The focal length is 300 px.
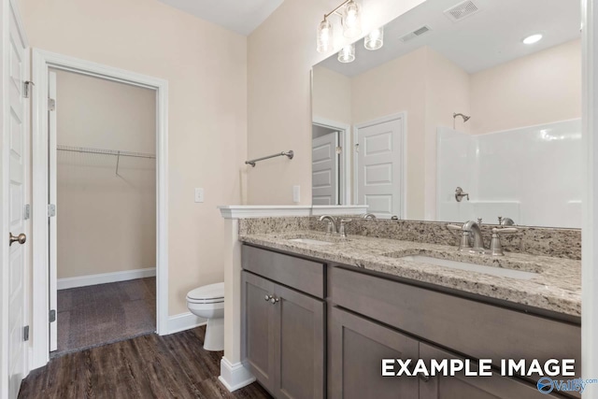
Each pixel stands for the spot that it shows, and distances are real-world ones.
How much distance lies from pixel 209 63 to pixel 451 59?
81.8 inches

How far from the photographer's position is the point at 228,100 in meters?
2.81

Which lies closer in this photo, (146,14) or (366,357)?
(366,357)

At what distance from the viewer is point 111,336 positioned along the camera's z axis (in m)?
2.33

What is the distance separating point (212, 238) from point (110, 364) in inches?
44.4

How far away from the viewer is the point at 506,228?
1.16 m

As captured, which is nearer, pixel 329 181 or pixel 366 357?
pixel 366 357

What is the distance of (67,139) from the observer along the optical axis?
3.49 metres

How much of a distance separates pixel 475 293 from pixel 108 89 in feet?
14.3

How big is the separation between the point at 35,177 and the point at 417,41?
2419mm

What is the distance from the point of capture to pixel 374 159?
175 centimetres

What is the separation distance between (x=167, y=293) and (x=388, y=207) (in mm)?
1865

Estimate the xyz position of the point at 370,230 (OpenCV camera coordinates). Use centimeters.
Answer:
(42, 18, 176)

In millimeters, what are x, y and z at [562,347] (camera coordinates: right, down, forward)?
(558, 313, 635)

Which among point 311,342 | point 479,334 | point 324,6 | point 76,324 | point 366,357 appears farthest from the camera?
point 76,324

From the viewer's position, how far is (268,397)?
64.6 inches

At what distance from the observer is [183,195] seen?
2.52 meters

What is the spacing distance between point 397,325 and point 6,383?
5.36ft

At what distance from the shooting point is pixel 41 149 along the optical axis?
195 centimetres

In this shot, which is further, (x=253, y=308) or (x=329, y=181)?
(x=329, y=181)

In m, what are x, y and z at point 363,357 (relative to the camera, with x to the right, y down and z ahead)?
(0.23, 0.56, 1.06)

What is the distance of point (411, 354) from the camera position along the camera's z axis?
90 centimetres

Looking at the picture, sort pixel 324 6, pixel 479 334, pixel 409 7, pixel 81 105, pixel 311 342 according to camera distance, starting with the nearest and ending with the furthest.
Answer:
pixel 479 334 → pixel 311 342 → pixel 409 7 → pixel 324 6 → pixel 81 105
